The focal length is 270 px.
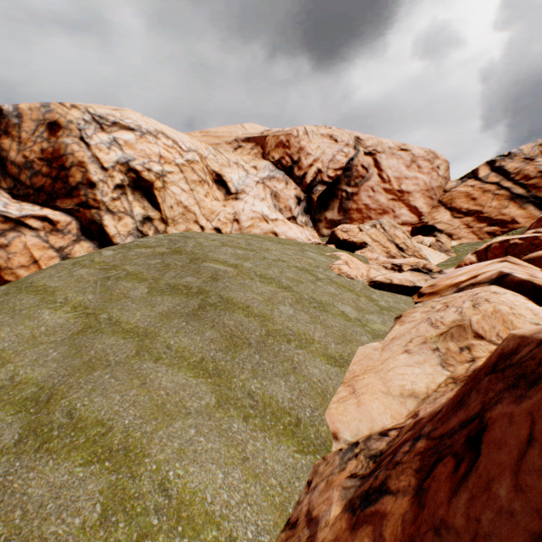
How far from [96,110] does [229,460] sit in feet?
82.6

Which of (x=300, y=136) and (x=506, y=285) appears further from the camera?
(x=300, y=136)

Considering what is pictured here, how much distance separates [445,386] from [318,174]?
3132cm

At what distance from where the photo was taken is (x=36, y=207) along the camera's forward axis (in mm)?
17734

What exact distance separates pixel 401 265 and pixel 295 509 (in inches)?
640

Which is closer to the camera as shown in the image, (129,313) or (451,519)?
(451,519)

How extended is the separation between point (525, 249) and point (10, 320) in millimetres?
25345

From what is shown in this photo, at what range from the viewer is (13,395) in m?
7.20

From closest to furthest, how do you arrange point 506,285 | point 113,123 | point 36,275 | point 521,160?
point 506,285
point 36,275
point 113,123
point 521,160

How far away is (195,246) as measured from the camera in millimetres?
17078

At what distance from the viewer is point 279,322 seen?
10453 mm

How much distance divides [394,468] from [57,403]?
764cm

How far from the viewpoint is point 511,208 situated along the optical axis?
30750 millimetres

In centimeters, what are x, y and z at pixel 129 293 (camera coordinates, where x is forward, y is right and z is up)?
(1234, -646, -102)

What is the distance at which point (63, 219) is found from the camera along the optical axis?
17.5 meters

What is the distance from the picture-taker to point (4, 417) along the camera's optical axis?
21.5ft

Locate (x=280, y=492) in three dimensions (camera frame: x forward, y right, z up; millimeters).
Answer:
(5480, 197, -4479)

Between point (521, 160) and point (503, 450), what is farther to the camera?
point (521, 160)

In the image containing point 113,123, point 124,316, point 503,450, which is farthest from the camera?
point 113,123

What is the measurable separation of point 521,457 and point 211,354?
7773mm

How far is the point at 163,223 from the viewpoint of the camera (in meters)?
22.0

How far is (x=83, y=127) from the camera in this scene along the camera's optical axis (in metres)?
19.4

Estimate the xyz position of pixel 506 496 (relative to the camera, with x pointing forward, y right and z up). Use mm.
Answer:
(1957, 1703, -1630)
